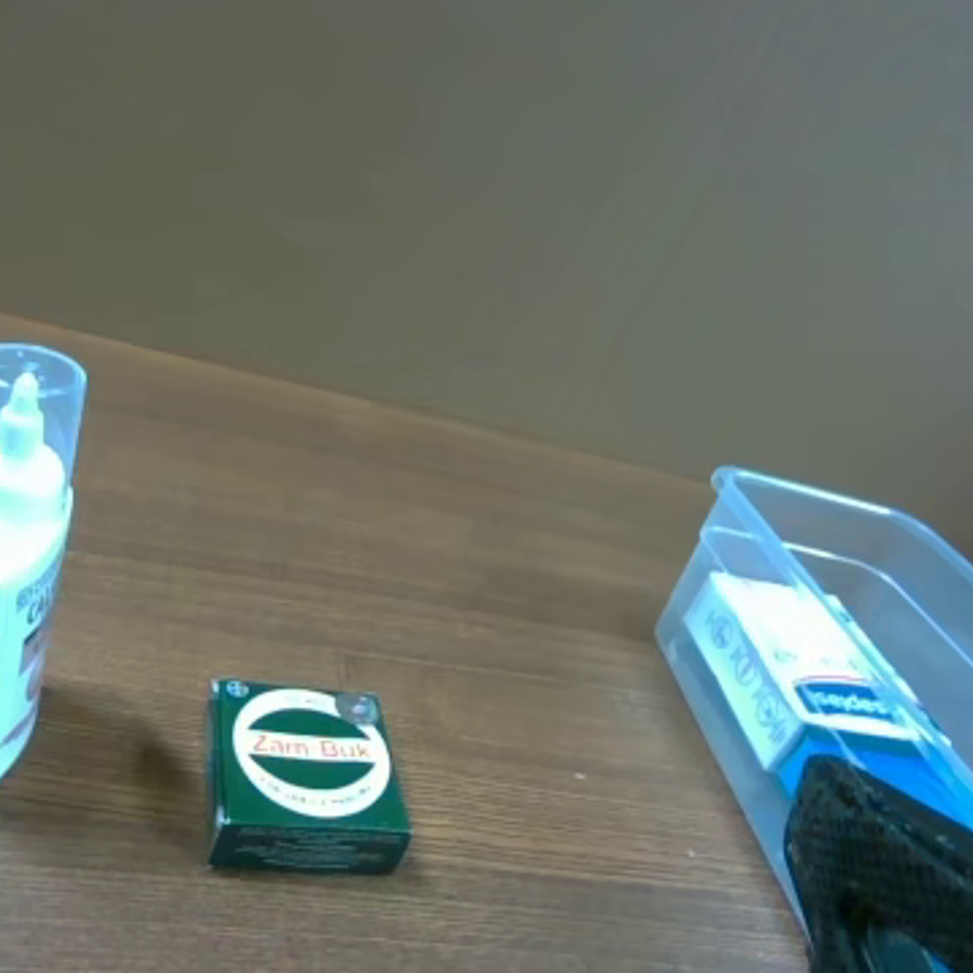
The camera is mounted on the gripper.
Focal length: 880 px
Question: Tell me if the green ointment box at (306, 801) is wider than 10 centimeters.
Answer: No.

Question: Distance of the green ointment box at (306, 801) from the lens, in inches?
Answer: 11.1

